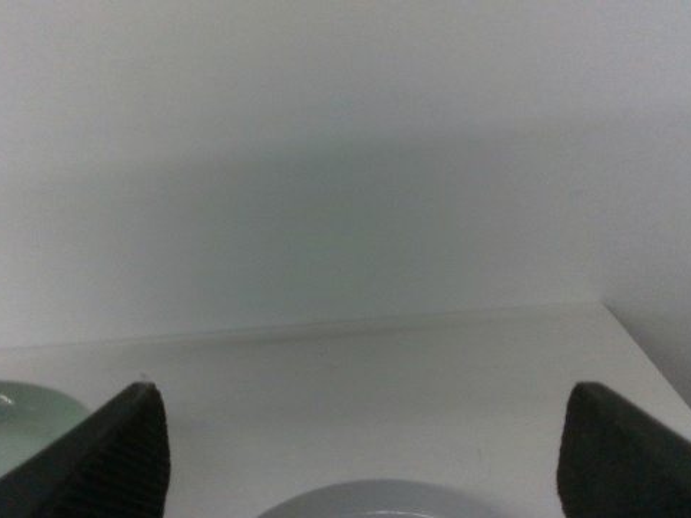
Which object lies further away from the lens, the spot at (612, 394) or the spot at (102, 266)?
=> the spot at (102, 266)
Is the spot at (341, 26) less than 40 in out from the lens?
=> yep
For this image, determine the depth of the spot at (624, 294). I need it in inches.
=> roughly 25.4 in
From this vantage point, how far off is the spot at (121, 166)? I need it in inches.
=> roughly 24.1 in
For this image, determine the depth of the spot at (174, 276). I need it in inches.
=> roughly 25.6 in
Estimate depth: the spot at (310, 284). I need it in inches.
=> roughly 25.6 in
